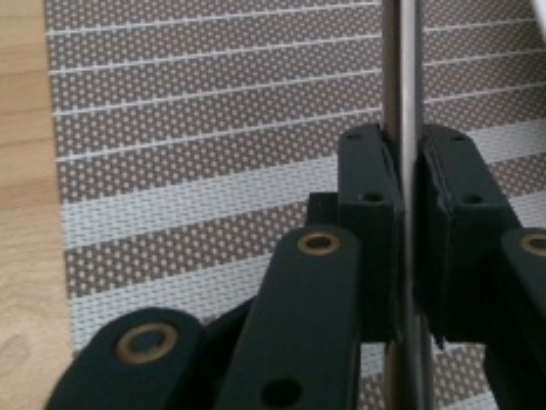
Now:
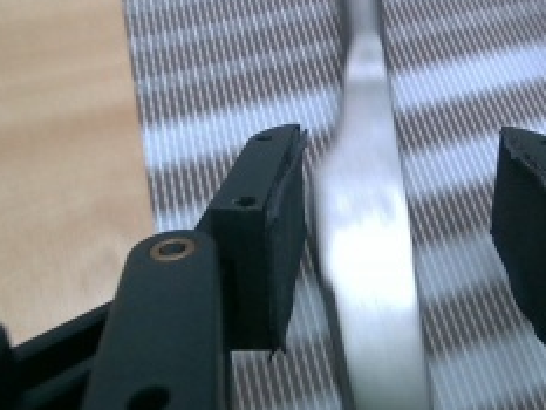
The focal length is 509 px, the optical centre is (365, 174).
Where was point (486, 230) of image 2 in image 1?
hidden
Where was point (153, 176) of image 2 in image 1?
[71, 260]
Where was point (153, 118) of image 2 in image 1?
[75, 198]
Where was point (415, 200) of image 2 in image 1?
hidden
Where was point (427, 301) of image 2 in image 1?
hidden
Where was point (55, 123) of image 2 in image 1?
out of view
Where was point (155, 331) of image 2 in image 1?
on the gripper
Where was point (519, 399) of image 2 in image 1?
out of view
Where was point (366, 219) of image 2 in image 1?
hidden
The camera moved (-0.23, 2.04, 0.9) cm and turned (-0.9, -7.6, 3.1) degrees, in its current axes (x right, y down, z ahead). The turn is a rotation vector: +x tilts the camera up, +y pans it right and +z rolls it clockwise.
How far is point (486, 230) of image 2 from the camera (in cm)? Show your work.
In image 1: hidden, so can't triangulate
Depth ≈ 11.5 cm
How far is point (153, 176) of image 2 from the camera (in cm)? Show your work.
In image 1: (71, 260)
Lens distortion: small
Without the rotation = (71, 260) rotated by (0.9, 7.6, -3.1) degrees = (160, 260)
Parallax in y = 260 − 176 = 84 px
Pixels from centre = 260 − 174 = 86 px
Depth = (focal length × move down − pixels from centre × move ahead) / parallax = (509 × 2.04 − 86 × 0.9) / 84 = (1038.36 − 77.4) / 84 = 960.96 / 84 = 11.4 cm
